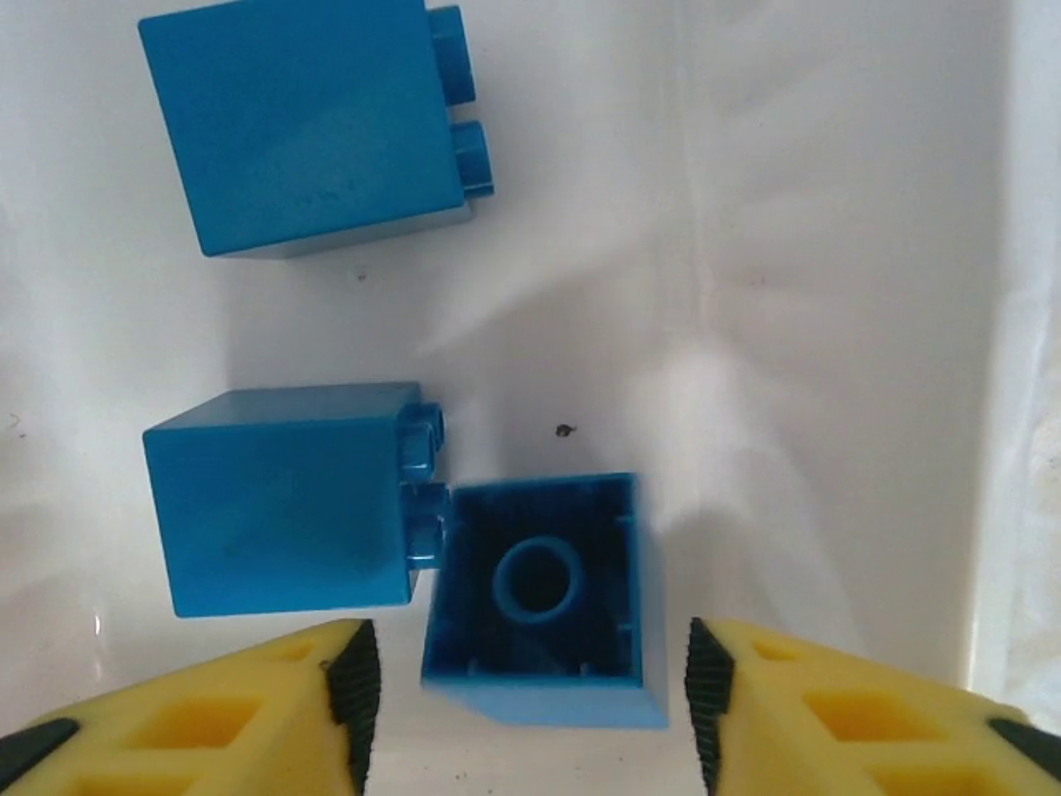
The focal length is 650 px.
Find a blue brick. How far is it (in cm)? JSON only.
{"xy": [547, 606], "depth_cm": 11.1}
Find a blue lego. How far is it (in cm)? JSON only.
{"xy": [315, 136], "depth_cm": 9.1}
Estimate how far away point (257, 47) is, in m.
0.088
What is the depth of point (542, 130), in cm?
12.1
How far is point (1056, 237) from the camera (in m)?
0.130
